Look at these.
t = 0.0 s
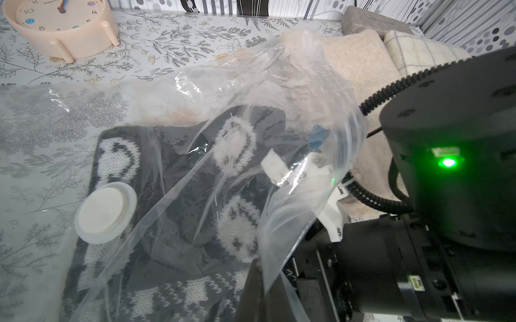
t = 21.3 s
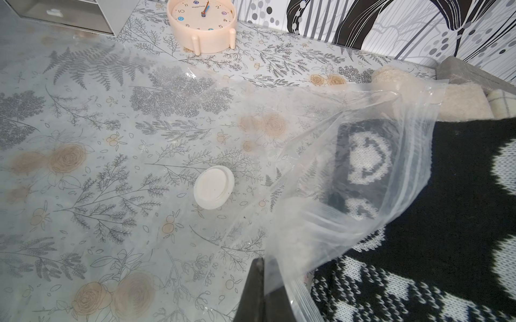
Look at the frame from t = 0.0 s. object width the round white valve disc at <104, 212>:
5.2 cm
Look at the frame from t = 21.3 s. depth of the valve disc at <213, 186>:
23.8 cm
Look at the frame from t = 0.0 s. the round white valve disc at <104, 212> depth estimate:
18.7 cm
